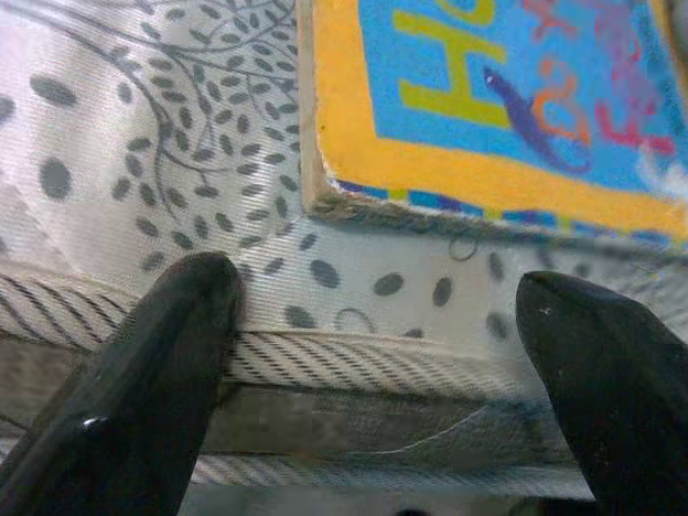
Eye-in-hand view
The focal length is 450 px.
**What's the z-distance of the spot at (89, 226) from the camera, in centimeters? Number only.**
9.1

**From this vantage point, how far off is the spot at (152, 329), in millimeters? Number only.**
67

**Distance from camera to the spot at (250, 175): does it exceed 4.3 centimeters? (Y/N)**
Y

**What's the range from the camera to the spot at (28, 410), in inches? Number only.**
3.3

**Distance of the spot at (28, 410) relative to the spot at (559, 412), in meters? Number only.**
0.098

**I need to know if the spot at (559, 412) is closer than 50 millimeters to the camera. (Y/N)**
N

